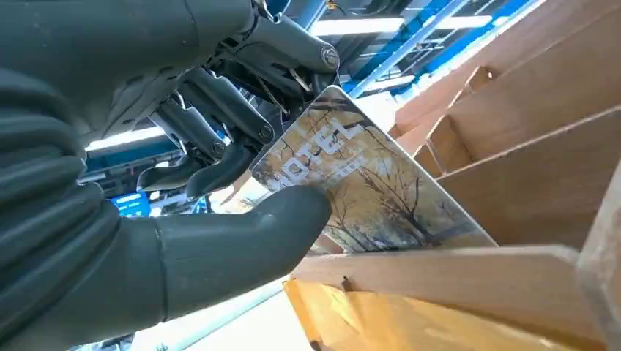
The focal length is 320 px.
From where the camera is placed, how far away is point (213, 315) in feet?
1.349

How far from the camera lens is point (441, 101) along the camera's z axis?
0.777 feet

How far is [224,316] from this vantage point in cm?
41.4

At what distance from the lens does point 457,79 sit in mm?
222

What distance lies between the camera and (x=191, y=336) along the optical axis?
1.285 feet

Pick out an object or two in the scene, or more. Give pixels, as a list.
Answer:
- hotel card [366, 187]
